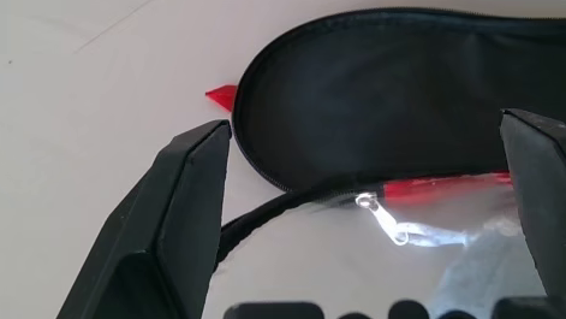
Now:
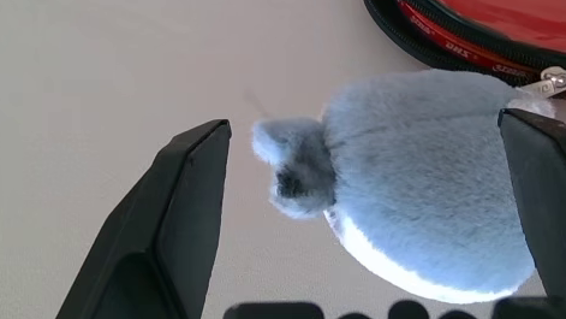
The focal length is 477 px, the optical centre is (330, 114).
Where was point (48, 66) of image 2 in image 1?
hidden
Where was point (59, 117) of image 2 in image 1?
hidden
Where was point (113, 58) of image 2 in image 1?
hidden
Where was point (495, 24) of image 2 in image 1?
hidden
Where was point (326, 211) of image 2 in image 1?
out of view
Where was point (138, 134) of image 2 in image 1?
[223, 271]
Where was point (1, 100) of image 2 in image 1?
hidden
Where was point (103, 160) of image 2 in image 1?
hidden
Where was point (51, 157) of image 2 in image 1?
hidden
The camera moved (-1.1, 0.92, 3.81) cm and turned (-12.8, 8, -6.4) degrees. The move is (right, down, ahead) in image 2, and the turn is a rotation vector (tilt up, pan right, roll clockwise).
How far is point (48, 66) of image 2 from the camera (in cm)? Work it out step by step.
Same point in image 1: hidden, so can't triangulate
Depth: about 23.5 cm
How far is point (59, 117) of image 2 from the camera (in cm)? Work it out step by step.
Same point in image 1: hidden, so can't triangulate
Depth: about 22.0 cm
